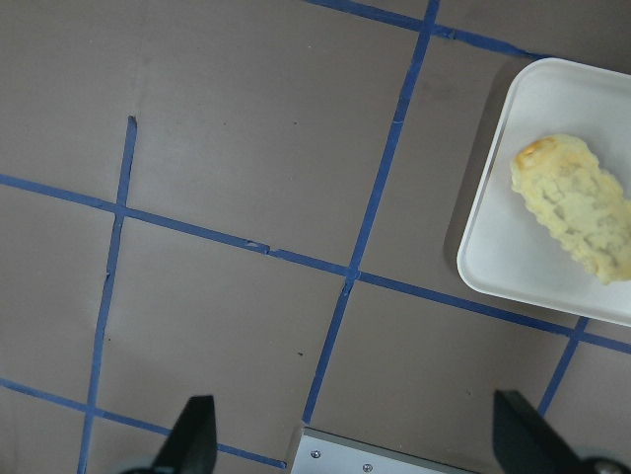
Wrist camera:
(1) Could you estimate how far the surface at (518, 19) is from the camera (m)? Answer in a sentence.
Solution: The surface at (518, 19) is at a depth of 0.399 m.
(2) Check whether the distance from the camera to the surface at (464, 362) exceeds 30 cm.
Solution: Yes.
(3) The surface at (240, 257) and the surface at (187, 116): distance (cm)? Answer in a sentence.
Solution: The surface at (187, 116) lies at a distance from the surface at (240, 257) of about 14.7 cm.
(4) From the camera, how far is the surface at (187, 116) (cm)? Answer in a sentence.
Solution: The depth of the surface at (187, 116) is 44.0 cm.
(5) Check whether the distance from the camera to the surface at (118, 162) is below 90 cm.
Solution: Yes.
